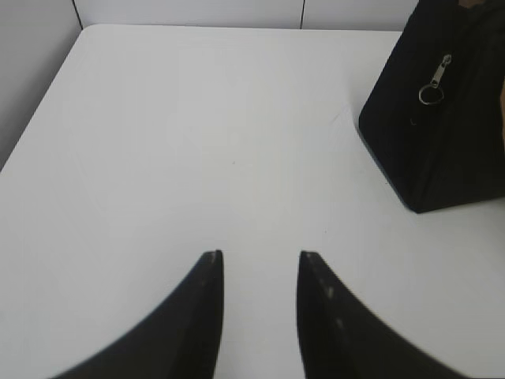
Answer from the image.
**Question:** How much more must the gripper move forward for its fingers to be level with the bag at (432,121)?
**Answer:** 0.273 meters

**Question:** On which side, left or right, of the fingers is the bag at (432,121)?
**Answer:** Right

